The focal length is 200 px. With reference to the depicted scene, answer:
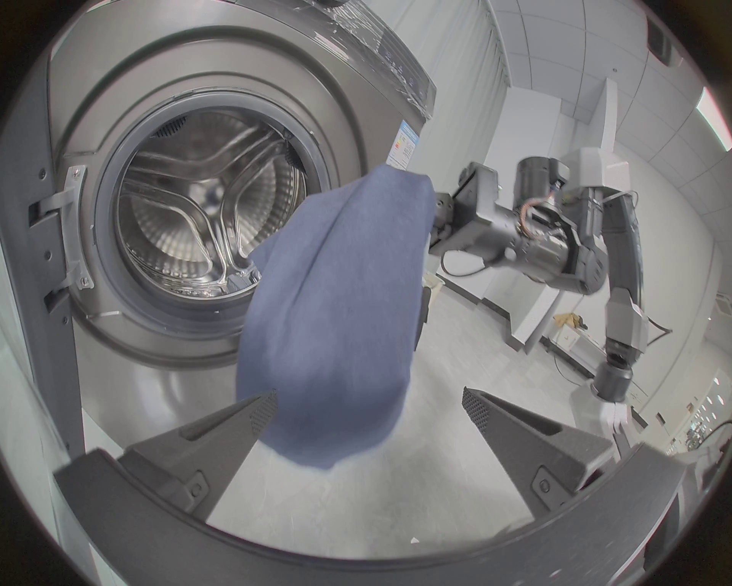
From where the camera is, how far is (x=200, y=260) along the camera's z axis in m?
0.421

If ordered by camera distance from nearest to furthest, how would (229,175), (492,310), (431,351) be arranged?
(229,175)
(431,351)
(492,310)

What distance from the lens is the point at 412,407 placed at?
63.8cm

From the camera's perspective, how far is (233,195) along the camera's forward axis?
396 millimetres

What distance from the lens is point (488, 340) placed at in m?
1.428

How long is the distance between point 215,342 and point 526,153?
3041 millimetres

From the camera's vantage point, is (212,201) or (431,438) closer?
(212,201)

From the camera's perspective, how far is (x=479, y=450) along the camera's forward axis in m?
0.529

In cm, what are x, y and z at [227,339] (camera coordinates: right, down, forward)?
(-22.5, 7.6, 27.5)

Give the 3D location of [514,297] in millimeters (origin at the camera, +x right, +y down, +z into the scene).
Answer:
(1894, 71, 2162)

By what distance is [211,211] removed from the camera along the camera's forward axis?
14.84 inches

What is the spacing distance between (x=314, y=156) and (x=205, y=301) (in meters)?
0.292

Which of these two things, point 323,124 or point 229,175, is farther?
point 229,175

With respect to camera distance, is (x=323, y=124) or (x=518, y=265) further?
(x=323, y=124)

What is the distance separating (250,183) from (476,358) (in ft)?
4.543

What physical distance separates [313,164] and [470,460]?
882mm

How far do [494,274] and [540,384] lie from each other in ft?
4.778

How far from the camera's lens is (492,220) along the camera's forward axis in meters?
0.139

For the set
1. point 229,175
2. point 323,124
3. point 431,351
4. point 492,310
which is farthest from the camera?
point 492,310

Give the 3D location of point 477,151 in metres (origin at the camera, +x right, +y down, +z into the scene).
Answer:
(1.118, -1.420, 1.574)

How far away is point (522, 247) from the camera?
156 mm

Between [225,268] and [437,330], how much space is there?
3.944 feet

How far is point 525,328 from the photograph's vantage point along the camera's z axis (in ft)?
4.537
